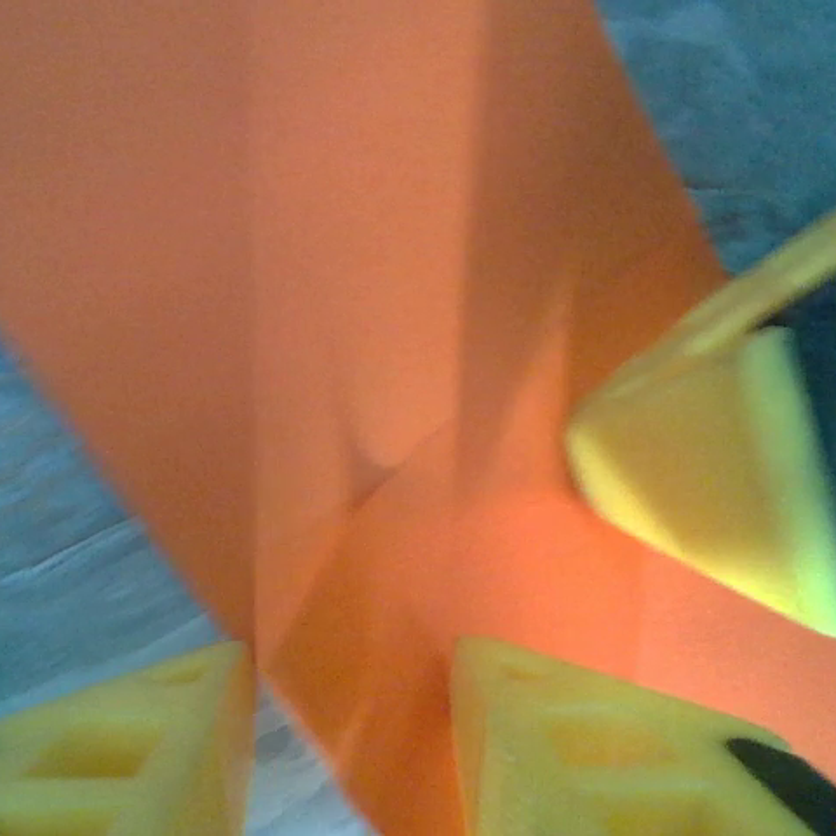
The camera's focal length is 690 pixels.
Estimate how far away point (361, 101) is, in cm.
9.6
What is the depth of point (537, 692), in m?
0.073
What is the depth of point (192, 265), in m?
0.091
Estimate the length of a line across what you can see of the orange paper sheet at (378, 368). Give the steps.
Physical size ≈ 9.8 cm
Opposite edges: (155, 534), (664, 157)
Size in pixels = √((664 - 155)² + (534 - 157)²) = 633 px
